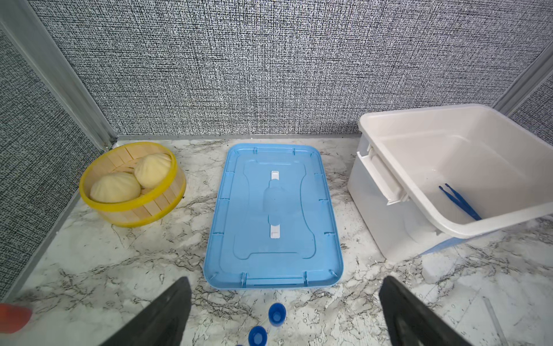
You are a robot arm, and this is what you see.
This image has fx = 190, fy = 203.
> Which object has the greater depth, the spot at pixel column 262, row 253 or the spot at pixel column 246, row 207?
The spot at pixel column 246, row 207 lies farther out.
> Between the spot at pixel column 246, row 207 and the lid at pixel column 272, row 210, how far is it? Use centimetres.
Roughly 5.5 cm in a straight line.
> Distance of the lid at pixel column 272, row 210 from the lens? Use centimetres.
Estimated at 41.4 cm.
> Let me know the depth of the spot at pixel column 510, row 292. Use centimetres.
About 35.3 cm.
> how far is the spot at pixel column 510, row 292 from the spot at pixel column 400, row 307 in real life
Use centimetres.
Estimated: 48.3 cm.
